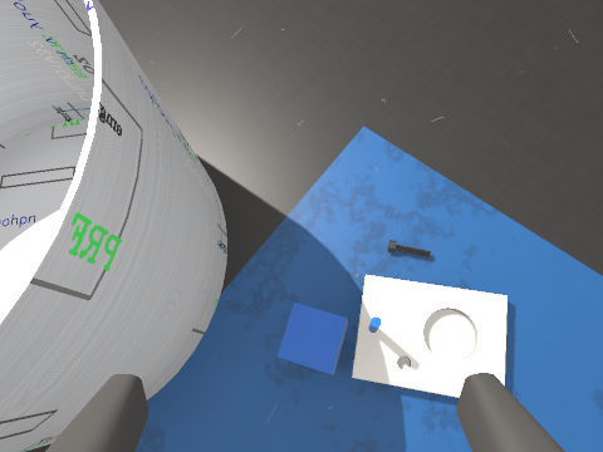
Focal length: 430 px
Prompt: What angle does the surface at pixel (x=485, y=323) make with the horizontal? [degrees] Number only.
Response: 0

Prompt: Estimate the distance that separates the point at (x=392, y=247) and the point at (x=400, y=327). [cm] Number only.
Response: 4

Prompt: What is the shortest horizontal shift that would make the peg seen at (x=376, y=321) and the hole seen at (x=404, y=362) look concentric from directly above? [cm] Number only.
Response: 2

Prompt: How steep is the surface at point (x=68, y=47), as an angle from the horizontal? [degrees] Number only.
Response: 88

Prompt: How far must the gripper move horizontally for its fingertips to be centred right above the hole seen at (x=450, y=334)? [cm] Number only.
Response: 6

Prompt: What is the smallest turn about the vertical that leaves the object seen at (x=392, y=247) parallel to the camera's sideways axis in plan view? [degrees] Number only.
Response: 15

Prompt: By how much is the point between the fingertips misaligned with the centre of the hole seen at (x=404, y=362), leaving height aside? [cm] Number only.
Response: 4

